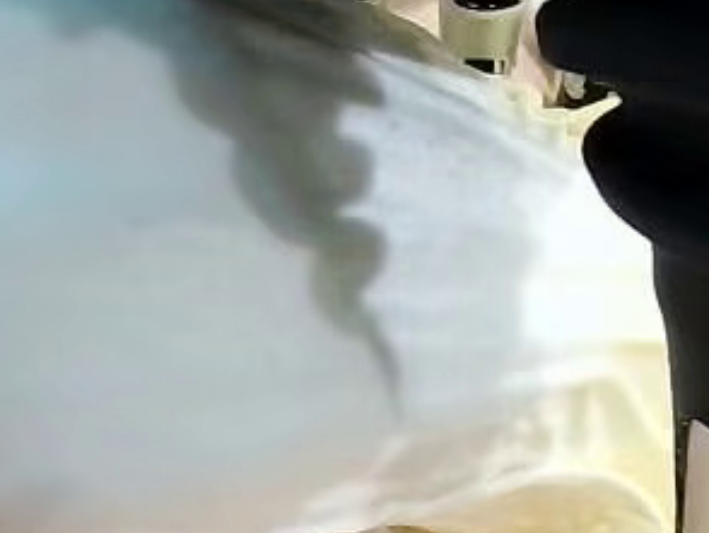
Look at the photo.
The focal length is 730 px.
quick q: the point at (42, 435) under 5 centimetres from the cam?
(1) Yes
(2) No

2

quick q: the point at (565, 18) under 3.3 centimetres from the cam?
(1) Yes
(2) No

2

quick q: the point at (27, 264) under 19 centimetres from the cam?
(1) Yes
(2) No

1

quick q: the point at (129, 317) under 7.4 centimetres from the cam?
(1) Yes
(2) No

2

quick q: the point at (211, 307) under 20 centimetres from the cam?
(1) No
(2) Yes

2

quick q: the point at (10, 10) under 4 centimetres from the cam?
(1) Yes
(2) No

2

